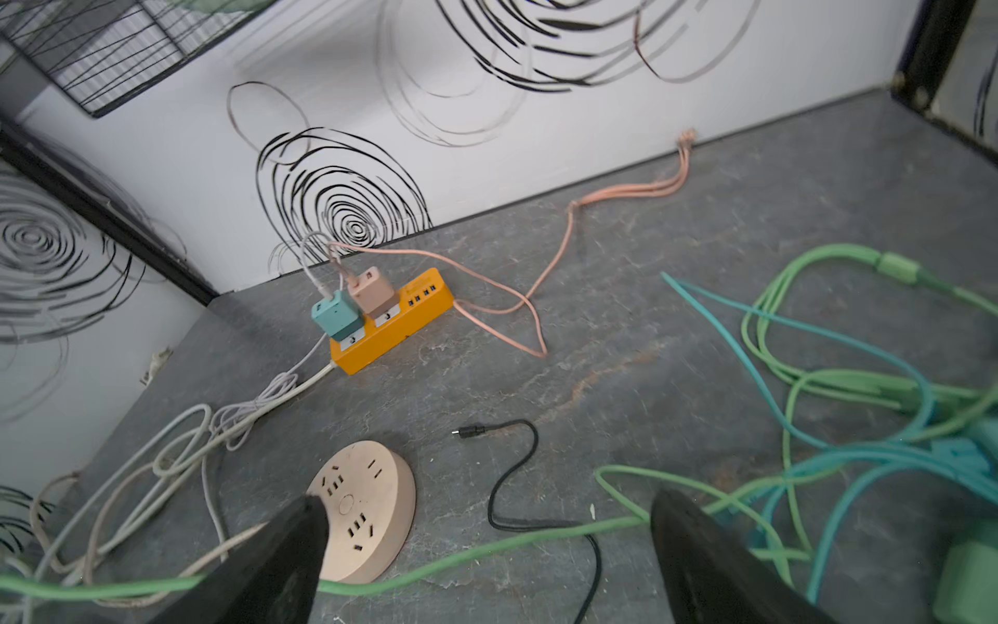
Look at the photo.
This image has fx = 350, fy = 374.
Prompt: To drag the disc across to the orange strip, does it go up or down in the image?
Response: up

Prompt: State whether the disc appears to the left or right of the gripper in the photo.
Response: left

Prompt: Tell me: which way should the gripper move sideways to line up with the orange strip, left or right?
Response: left

